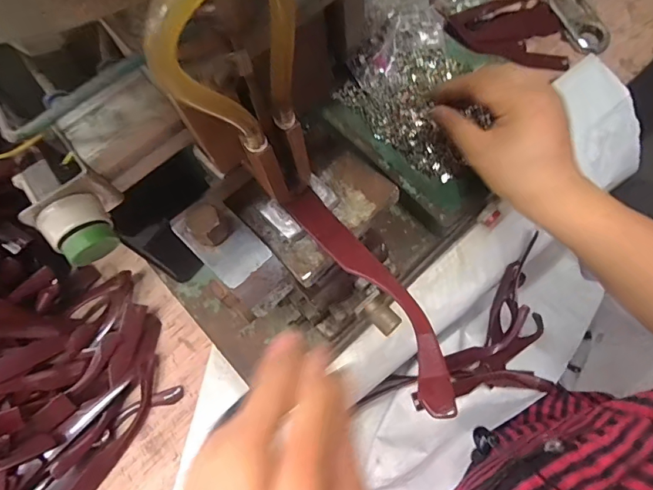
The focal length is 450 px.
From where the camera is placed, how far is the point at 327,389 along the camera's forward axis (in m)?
0.199

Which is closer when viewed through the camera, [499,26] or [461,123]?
[461,123]

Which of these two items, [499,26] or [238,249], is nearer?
[238,249]

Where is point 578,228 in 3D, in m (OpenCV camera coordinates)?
(0.183, -0.012, 0.319)

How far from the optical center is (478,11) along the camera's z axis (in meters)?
0.518

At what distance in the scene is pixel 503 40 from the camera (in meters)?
0.510

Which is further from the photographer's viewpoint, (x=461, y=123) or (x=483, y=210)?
(x=483, y=210)

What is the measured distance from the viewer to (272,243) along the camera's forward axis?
25.7 centimetres

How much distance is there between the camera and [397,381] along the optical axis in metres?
0.483

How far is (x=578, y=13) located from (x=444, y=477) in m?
0.527

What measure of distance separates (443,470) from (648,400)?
0.618 ft

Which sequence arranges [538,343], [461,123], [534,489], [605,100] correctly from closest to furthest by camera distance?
[534,489] < [461,123] < [605,100] < [538,343]

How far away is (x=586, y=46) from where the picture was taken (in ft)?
1.648

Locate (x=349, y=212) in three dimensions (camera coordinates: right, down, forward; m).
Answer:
(0.014, -0.019, 0.259)

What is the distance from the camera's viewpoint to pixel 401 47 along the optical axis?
414 mm

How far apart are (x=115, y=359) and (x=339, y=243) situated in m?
0.274

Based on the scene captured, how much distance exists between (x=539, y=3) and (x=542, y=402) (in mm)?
460

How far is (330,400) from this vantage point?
0.198 meters

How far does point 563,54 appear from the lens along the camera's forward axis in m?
0.501

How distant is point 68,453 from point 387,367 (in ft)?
0.912

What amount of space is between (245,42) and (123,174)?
7.4cm

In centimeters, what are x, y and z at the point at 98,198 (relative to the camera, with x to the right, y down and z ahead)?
(-9.1, -1.9, 18.3)

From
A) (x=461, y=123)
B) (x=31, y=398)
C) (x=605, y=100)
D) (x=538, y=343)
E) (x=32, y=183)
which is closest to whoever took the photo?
(x=32, y=183)
